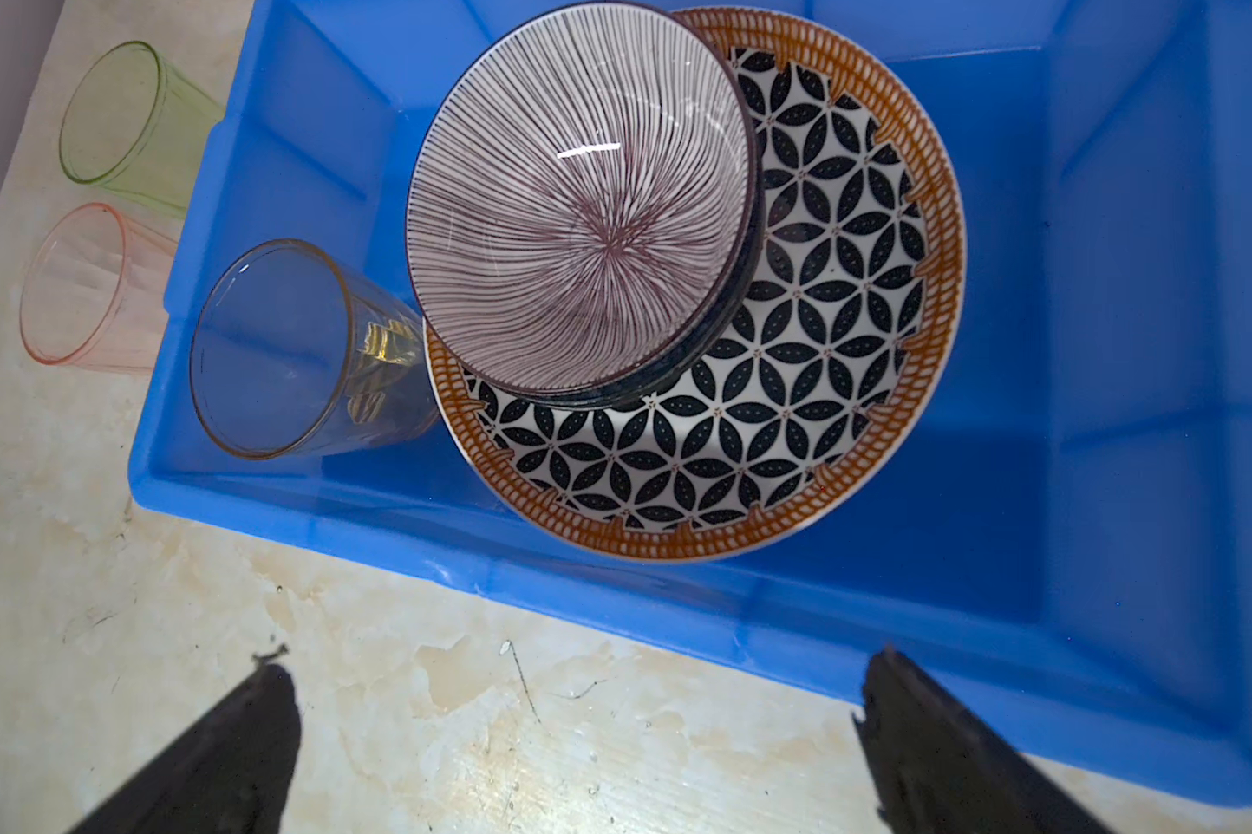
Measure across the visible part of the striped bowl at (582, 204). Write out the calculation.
Actual size ≈ 11.5 cm
Edges: (431, 126), (746, 284)
Apparent size = √((746 - 431)² + (284 - 126)²) = 352 px
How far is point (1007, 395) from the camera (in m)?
0.219
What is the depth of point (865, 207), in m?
0.215
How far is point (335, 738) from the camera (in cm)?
29.4
